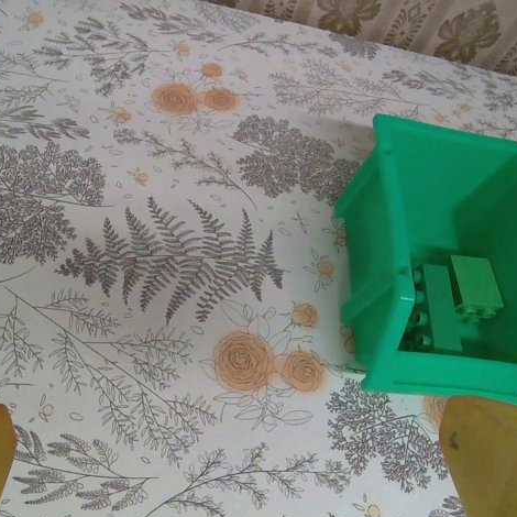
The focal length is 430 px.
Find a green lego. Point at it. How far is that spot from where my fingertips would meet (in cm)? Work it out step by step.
Where the fingertips would meet: at (226, 421), depth ~ 9.4 cm
Green lego: at (476, 294), depth ~ 29.6 cm
Forward = object depth - fingertip depth = 29.6 - 9.4 = 20.2 cm
Right of the fingertips ~ 17.9 cm
Down from the fingertips ~ -1.4 cm
Distance = sqrt(forward**2 + right**2 + down**2) = sqrt(20.2**2 + 17.9**2 + (-1.4)**2) = 27.0 cm
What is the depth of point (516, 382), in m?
0.26
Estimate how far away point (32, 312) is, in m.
0.27
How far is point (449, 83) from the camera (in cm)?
46.4
